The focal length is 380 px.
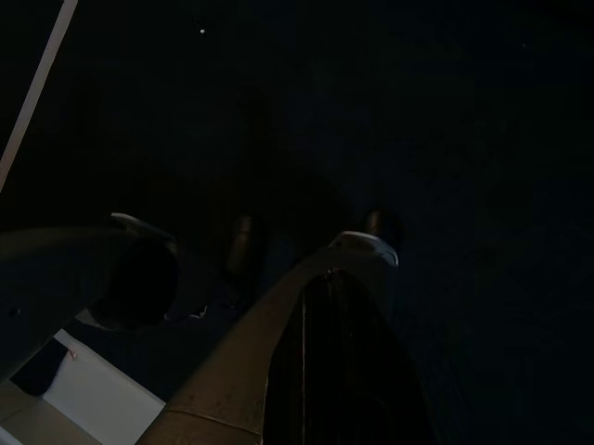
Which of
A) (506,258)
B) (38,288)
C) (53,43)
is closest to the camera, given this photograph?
(38,288)

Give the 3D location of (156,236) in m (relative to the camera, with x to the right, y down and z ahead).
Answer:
(-0.141, 0.020, 0.376)

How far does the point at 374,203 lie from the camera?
2.119 ft

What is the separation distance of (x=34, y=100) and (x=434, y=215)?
86.2 centimetres

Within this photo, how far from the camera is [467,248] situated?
61.2cm

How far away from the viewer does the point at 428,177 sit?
62.9cm

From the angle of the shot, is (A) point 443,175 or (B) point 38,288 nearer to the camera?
(B) point 38,288

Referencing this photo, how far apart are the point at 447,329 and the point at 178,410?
1.944 ft

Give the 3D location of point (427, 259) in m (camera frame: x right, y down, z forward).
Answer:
(0.216, 0.070, 0.625)

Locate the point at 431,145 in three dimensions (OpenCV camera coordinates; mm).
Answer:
(224, -122, 630)

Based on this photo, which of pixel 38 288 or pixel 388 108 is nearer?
pixel 38 288

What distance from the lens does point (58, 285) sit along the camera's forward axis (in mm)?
244

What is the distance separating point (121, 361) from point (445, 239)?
65.8 centimetres

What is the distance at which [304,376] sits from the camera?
0.232 feet

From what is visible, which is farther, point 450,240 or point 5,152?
point 5,152

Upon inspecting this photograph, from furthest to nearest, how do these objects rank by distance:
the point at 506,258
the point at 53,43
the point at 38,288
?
1. the point at 53,43
2. the point at 506,258
3. the point at 38,288

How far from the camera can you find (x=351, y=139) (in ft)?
2.161

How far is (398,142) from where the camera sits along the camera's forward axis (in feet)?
2.104

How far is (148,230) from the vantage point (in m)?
0.384

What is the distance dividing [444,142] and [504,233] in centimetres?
17.7

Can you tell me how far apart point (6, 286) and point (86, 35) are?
2.655ft

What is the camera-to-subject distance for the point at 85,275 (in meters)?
0.268

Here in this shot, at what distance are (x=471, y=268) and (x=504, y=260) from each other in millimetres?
52
